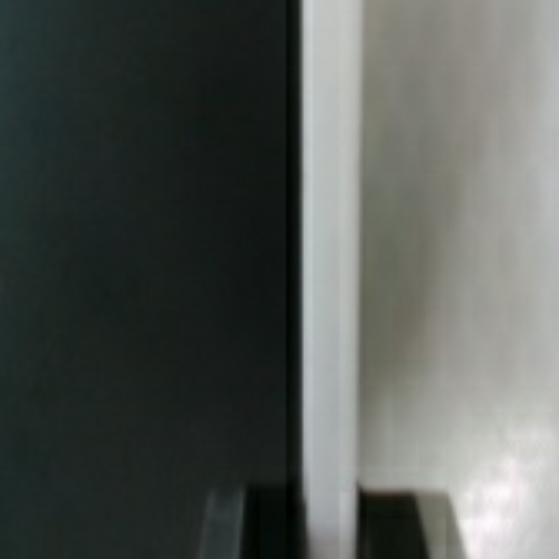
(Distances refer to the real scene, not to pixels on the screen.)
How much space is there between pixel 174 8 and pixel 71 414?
0.161ft

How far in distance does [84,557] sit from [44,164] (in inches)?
1.79

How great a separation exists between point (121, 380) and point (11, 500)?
0.027 metres

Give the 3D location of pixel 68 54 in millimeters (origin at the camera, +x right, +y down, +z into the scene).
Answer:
(-38, -23, 95)

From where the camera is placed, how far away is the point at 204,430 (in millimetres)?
105

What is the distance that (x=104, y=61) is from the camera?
95 millimetres

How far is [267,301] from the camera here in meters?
0.101

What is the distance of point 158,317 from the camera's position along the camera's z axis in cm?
10.2

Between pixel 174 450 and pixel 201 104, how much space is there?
39 mm

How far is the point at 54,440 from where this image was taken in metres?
0.106

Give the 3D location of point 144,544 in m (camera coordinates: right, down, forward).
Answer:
(-0.027, 0.030, 0.109)

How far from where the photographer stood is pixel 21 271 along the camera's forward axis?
0.333ft

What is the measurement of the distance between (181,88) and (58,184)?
2.6 centimetres

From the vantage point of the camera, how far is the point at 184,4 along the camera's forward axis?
0.306 ft

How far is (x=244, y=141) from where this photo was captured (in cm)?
9.7

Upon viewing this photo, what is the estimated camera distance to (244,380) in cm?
10.3

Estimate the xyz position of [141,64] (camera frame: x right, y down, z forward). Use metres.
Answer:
(-0.025, -0.022, 0.095)
